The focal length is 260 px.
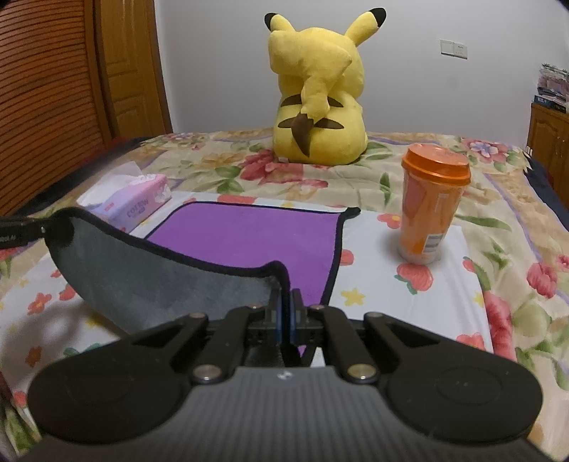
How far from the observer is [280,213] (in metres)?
0.41

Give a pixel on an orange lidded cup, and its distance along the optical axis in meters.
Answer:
[430, 206], 0.248 meters

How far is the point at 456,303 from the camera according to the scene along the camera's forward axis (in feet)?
0.78

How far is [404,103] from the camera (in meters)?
1.30

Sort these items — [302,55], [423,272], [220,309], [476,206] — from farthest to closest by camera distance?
1. [302,55]
2. [476,206]
3. [423,272]
4. [220,309]

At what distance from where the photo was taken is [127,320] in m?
0.18

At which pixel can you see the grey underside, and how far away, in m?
(160,281), 0.175 m

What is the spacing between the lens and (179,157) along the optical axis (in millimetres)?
763

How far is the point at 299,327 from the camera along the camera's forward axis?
0.09 meters

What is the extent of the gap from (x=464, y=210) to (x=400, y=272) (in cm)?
25.3

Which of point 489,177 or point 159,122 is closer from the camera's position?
point 489,177

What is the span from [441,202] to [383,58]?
4.592 ft

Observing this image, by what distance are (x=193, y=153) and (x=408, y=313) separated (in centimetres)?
76.9

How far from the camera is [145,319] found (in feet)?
0.58

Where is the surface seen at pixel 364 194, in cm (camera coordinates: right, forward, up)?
(14.6, 47.9, 7.3)

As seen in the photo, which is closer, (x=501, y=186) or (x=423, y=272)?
(x=423, y=272)

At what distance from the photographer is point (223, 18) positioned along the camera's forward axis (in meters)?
1.24

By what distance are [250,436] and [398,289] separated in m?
0.27

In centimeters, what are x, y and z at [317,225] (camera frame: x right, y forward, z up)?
(4.4, 37.0, 1.1)
